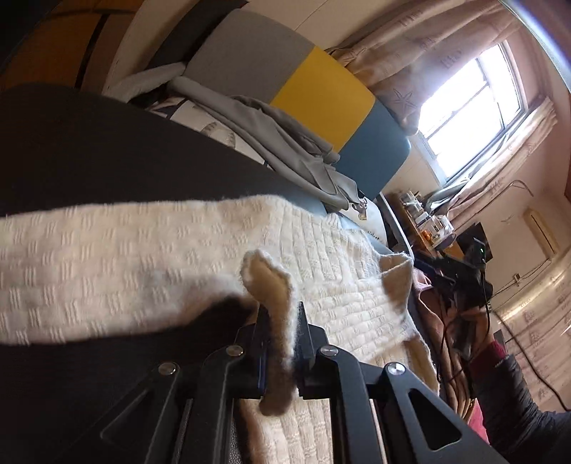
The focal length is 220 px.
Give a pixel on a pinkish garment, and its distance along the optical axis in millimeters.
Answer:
[428, 296], 554 millimeters

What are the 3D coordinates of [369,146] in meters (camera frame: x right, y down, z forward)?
(0.430, -0.490, 0.921)

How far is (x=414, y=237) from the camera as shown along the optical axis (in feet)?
4.20

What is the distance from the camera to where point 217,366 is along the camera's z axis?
0.221 feet

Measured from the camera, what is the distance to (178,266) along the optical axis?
0.17m

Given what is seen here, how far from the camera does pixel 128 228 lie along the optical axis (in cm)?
15.8

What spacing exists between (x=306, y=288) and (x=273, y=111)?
0.70 metres

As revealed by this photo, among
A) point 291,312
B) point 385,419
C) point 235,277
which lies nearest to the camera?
point 385,419

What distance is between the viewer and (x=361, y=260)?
1.241 feet

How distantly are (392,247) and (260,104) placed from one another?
35.17 inches

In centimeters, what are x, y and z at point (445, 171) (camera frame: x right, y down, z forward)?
(139.7, -64.6, 140.1)

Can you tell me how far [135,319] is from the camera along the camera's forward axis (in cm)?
13.1

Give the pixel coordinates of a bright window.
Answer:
(471, 104)

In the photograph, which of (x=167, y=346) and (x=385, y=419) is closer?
(x=385, y=419)

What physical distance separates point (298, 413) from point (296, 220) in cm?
24.4

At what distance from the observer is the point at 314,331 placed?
9.7 cm

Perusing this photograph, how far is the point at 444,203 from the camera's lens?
1.44 meters

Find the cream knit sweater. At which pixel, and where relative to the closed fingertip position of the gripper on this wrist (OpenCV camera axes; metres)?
[143,257], offset (-0.113, -0.027, 0.024)

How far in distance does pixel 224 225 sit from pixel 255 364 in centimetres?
17.7

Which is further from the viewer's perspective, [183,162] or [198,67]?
[198,67]
